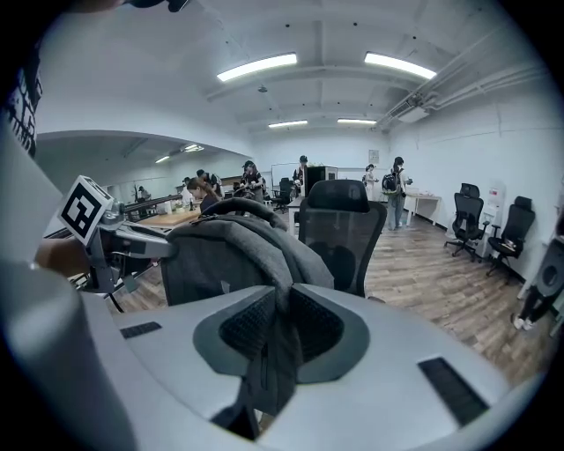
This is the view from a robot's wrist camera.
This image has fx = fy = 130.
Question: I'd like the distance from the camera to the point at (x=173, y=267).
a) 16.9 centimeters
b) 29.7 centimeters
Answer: a)

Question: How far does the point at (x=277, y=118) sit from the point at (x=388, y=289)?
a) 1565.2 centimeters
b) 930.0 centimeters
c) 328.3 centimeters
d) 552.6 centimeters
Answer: d)

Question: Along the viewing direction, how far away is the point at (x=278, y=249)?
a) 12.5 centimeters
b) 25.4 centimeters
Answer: a)

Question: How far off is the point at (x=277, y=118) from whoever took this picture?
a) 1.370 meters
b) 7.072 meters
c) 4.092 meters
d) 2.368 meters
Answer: c)

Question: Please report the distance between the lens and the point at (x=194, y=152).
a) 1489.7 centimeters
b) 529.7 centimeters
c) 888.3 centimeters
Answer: b)

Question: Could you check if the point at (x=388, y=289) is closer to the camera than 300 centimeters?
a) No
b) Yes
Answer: b)

